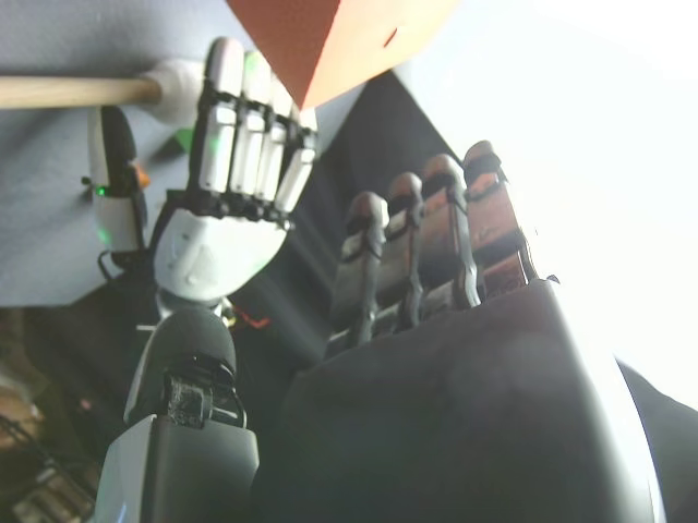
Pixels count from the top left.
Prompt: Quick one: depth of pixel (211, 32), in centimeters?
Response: 26.2 centimeters

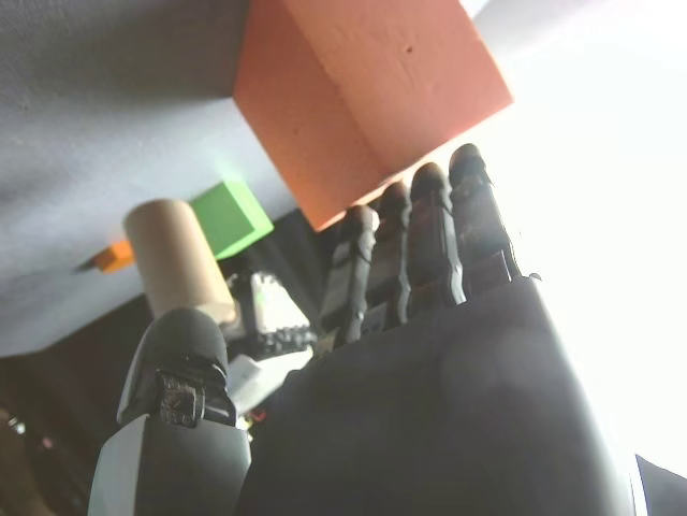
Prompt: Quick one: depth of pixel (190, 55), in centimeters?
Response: 17.3 centimeters

